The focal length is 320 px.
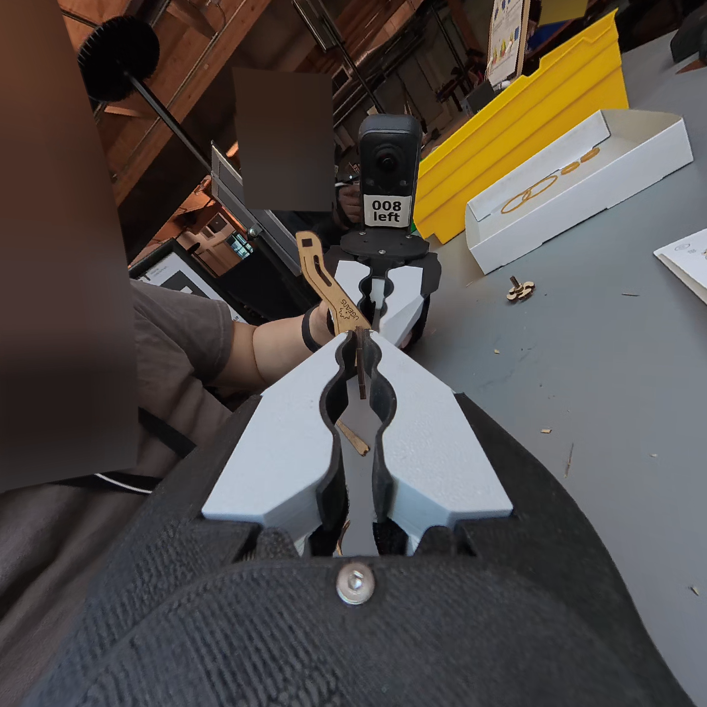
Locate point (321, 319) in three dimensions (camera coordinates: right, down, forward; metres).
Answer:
(-0.035, -0.037, 0.355)

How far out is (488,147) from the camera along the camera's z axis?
42.5 cm

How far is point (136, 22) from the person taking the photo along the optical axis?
53.14 inches

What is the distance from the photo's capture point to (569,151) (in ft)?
1.296

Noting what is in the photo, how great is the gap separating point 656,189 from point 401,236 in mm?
200

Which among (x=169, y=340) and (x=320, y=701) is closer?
(x=320, y=701)

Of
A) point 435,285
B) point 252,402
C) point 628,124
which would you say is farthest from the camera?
point 628,124

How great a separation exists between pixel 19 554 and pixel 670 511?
338 millimetres

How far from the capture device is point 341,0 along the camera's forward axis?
3.898 meters

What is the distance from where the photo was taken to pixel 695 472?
11.3cm

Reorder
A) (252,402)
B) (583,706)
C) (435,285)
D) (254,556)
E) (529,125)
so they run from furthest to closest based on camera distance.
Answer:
(529,125) > (435,285) > (252,402) > (254,556) > (583,706)

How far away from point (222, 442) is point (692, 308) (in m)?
0.223

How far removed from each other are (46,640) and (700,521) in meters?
0.325

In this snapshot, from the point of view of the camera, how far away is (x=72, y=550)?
218mm

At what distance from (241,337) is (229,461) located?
1.339 feet

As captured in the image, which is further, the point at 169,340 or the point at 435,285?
the point at 169,340

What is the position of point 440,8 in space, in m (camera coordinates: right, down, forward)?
(1.337, -5.265, 4.994)

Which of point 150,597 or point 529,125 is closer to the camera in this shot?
point 150,597

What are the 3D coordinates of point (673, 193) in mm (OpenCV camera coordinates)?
(233, -116, 231)

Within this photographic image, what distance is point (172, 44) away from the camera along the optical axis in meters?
3.933

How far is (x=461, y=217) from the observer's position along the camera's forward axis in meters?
0.477

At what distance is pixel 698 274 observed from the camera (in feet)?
0.519
